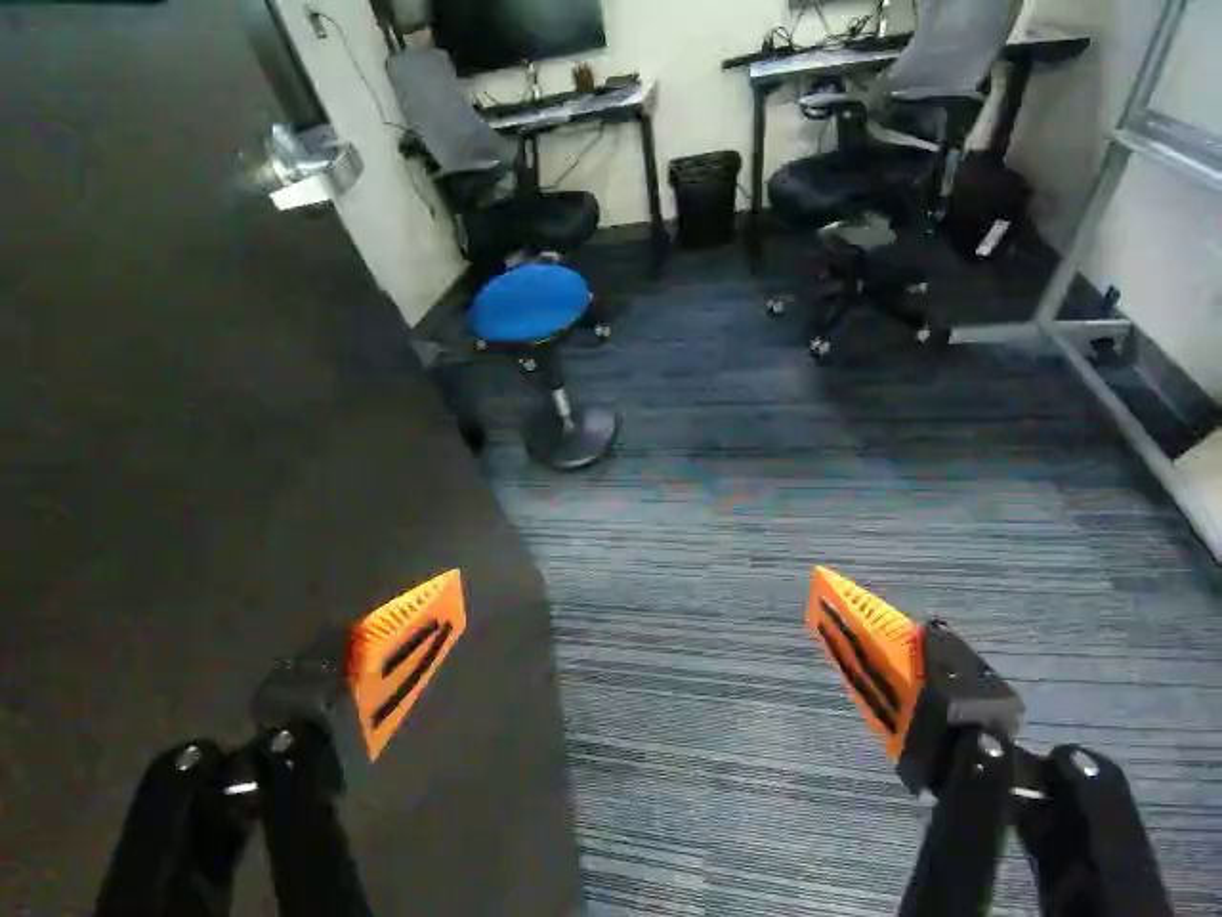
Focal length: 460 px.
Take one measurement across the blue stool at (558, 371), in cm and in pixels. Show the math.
True span ≈ 59.7 cm
Edge pixels: (511, 269), (600, 460)
Apparent span = √((600 − 511)² + (460 − 269)²) = 211 px
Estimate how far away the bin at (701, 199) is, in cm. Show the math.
True span ≈ 30.5 cm
Edge pixels: (676, 199), (734, 199)
Apparent span = 734 − 676 = 58 px
Depth = focal length × true span ÷ apparent span = 460 × 30.5 ÷ 58 = 241.9 cm
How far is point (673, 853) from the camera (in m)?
0.812
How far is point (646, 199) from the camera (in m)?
2.682
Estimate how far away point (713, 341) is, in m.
1.910
